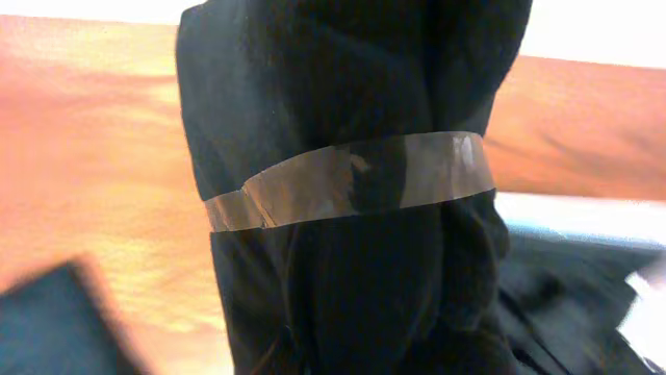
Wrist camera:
[request] Would the surface at (163,66) be more than 700 mm from the camera in this shot? (Y/N)
[reply] N
[request] How far is the surface at (549,334) from the surface at (443,77), in millimetres?
[reply] about 329 mm
[request] Give me the depth of the surface at (79,344). In millimetres, please.
[reply] about 329 mm
[request] How far into the scene is the surface at (358,206), counting from the camera, in millimetres?
[reply] about 69 mm
[request] Distance of the surface at (18,169) from the lens, in millimetres?
[reply] about 370 mm
